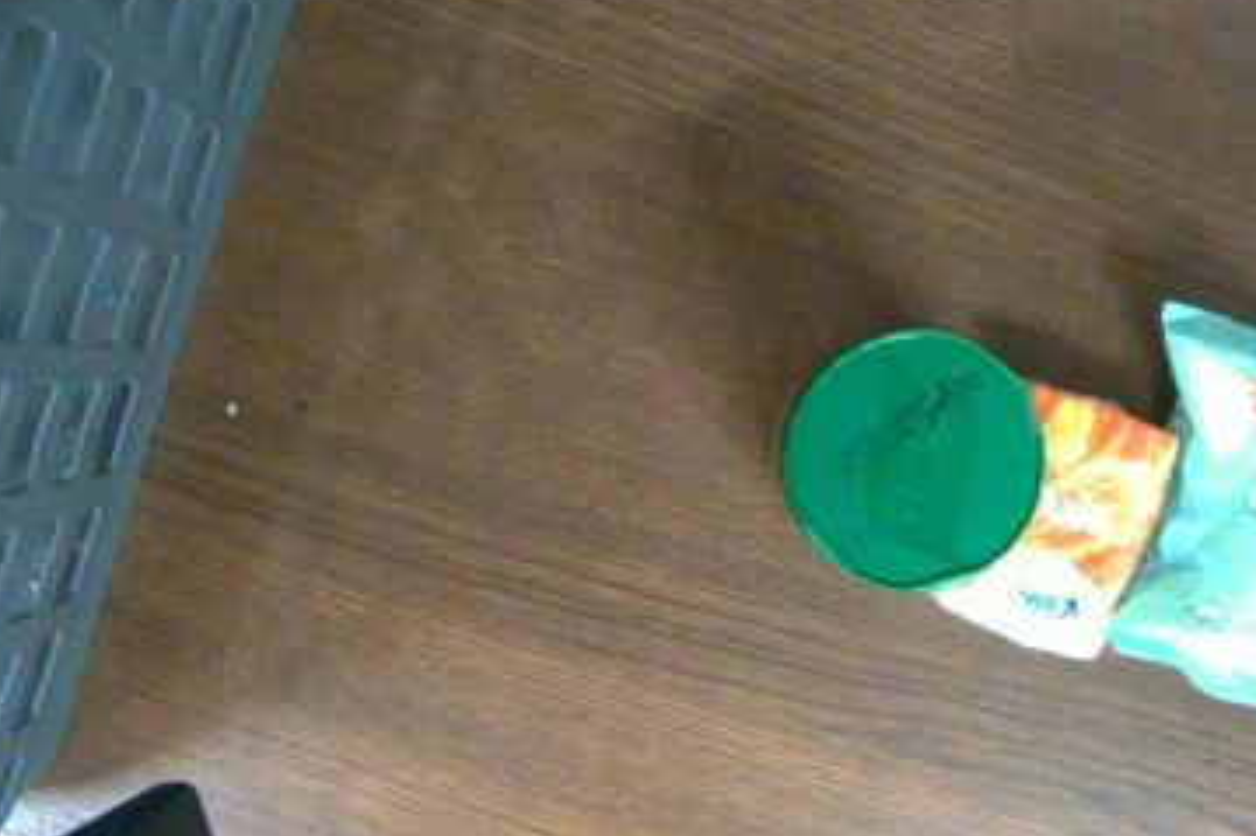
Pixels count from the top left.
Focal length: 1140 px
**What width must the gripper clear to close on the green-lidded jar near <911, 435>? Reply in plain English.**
My estimate is 6.4 centimeters.

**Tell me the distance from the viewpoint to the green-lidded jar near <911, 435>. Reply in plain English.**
28.6 centimeters from the camera.

